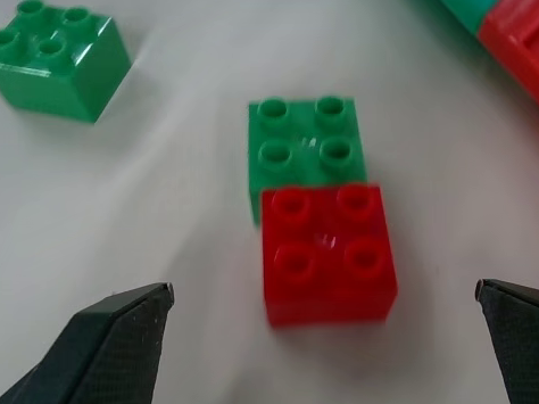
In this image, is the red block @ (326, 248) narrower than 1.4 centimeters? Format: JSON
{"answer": false}
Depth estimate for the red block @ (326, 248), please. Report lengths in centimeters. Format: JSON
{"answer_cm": 11}
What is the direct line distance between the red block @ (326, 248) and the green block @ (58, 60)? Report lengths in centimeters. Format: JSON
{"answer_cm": 11}
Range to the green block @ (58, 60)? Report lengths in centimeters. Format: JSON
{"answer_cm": 14}
